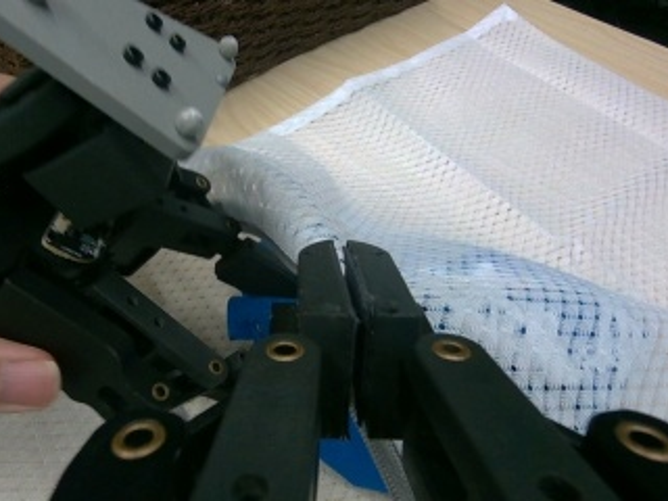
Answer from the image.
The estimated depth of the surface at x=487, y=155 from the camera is 314 mm.
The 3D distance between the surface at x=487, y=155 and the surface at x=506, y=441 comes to 274 mm.
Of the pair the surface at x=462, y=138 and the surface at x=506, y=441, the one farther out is the surface at x=462, y=138.
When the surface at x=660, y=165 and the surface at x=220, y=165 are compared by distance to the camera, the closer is the surface at x=220, y=165.
